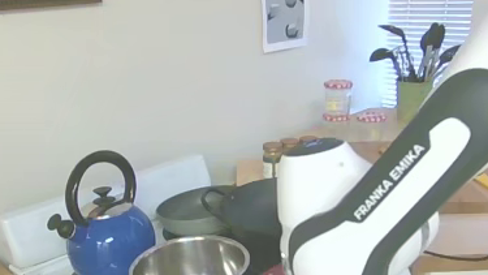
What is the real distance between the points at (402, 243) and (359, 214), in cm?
4.1
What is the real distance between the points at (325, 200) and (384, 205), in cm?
14.0
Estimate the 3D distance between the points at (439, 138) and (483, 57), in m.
0.063
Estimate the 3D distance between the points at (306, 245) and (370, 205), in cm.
7.5
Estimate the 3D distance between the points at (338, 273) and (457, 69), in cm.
18.9
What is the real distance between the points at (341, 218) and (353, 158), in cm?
12.7
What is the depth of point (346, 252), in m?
0.443
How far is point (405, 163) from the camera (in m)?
0.397
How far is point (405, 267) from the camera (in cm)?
48.7
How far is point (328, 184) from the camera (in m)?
0.549
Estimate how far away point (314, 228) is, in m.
0.465
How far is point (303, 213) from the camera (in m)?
0.565
